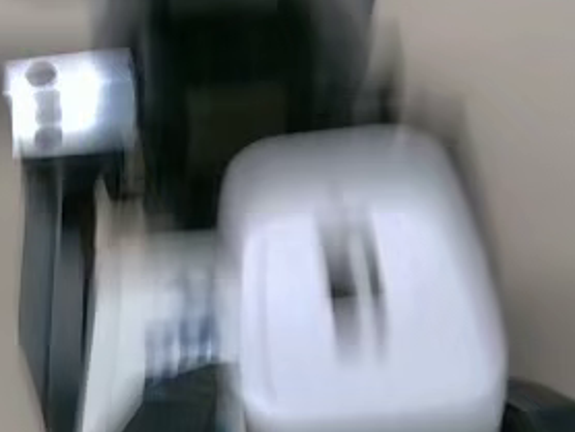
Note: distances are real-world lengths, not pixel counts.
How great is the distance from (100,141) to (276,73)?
0.122 feet

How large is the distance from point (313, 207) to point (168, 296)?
59 mm

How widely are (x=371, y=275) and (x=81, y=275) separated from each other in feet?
0.281

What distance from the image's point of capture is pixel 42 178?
0.160 metres

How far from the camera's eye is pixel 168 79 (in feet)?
0.480

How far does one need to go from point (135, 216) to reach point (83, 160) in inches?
0.59

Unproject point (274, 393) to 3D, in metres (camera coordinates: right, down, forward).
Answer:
(-0.001, 0.016, 0.070)

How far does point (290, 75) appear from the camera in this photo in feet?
0.484

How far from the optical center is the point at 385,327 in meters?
0.075

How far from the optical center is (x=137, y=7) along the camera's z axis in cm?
14.7

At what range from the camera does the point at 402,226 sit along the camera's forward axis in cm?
8.5

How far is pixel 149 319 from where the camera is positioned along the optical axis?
0.137 m

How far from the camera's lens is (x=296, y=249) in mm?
83

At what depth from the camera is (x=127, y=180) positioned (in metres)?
0.161

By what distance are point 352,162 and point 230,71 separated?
0.186ft

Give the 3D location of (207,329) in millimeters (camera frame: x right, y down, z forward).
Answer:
(-13, 19, 136)

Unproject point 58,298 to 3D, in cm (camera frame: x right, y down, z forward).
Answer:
(-4.2, 1.5, 14.8)
